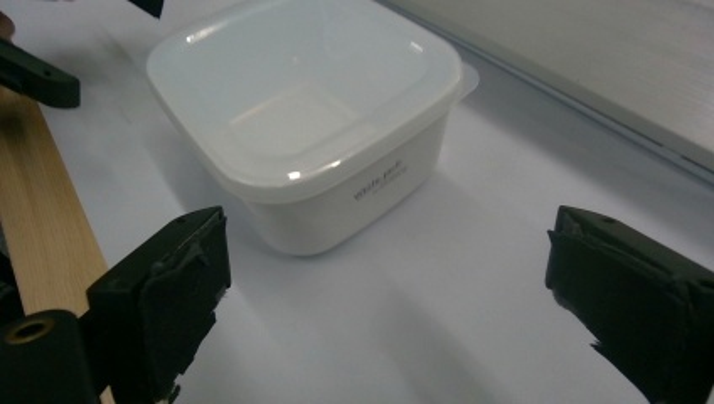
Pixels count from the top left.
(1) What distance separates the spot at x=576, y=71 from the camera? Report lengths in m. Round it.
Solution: 0.22 metres, roughly.
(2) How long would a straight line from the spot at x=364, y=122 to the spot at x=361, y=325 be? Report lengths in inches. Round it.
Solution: The distance is about 3 inches.
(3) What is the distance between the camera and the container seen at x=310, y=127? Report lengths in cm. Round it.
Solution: Maybe 15 centimetres.
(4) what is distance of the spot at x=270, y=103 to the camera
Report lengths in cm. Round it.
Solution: The camera is 16 centimetres from the spot at x=270, y=103.
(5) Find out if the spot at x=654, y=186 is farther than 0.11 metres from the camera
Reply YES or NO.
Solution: YES
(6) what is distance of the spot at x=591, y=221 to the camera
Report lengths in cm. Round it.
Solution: Around 8 centimetres.
